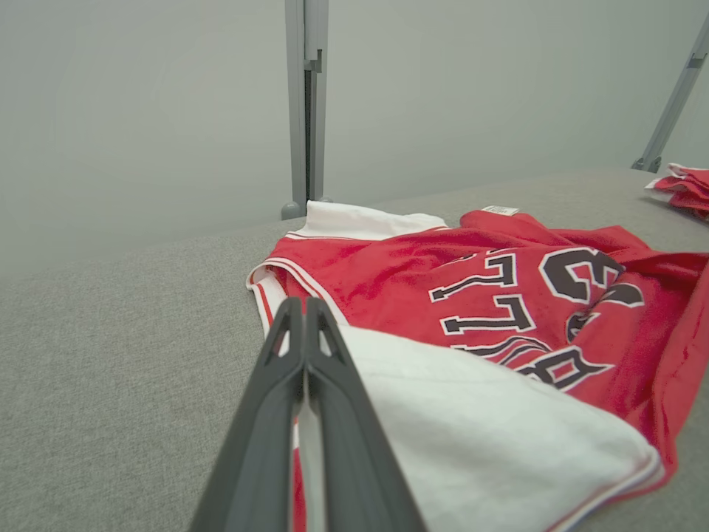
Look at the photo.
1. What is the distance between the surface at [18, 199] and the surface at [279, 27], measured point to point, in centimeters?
49.4
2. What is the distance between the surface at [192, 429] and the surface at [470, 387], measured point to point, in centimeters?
14.0
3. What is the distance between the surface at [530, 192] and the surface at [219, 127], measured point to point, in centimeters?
48.4
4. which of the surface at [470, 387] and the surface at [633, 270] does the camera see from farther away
surface at [633, 270]
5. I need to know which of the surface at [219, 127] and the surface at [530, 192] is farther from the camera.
surface at [219, 127]
